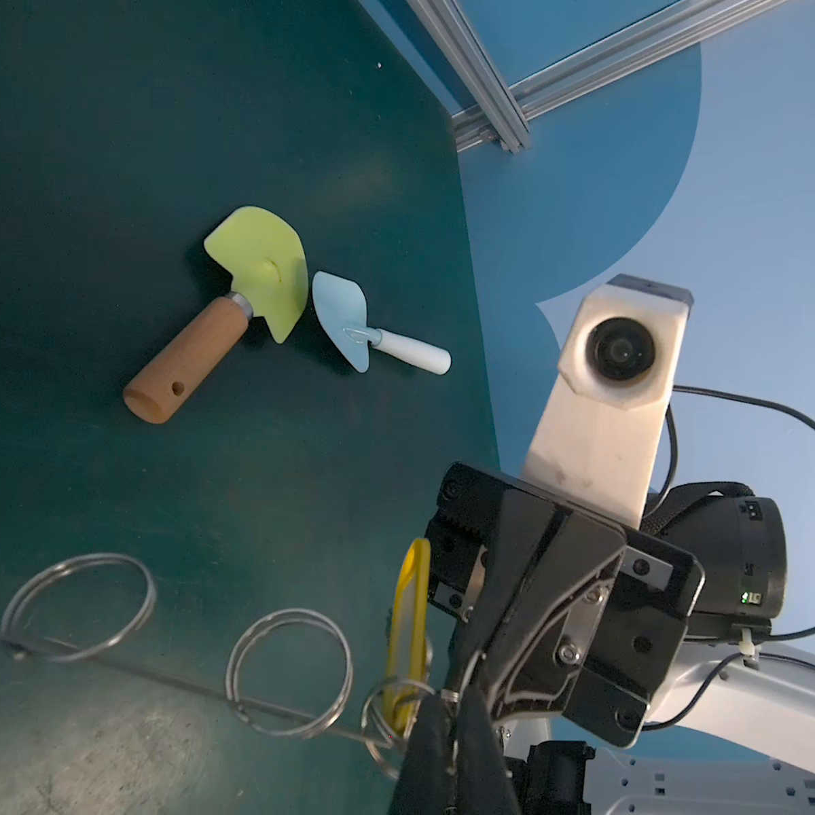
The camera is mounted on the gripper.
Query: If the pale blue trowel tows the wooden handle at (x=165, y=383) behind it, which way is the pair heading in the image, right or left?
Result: Right
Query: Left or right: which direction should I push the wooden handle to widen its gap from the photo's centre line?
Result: Left
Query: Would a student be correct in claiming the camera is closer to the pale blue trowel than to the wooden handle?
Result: No
